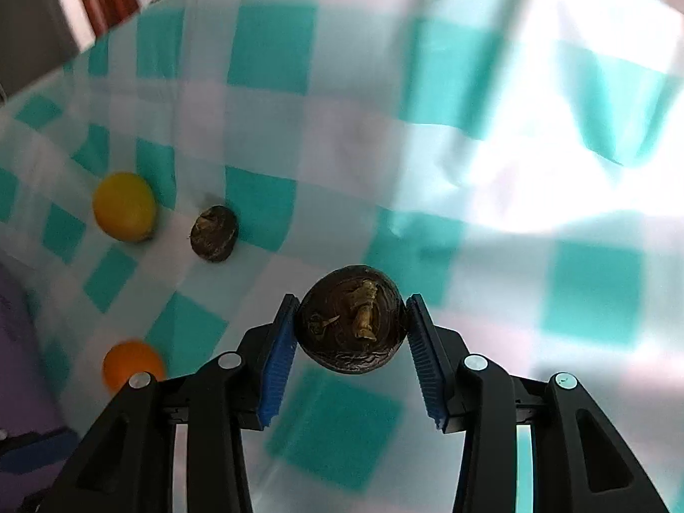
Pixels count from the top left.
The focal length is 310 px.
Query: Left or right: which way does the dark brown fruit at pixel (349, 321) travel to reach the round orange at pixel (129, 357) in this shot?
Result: left
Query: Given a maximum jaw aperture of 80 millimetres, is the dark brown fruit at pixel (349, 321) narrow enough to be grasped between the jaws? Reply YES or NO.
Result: YES
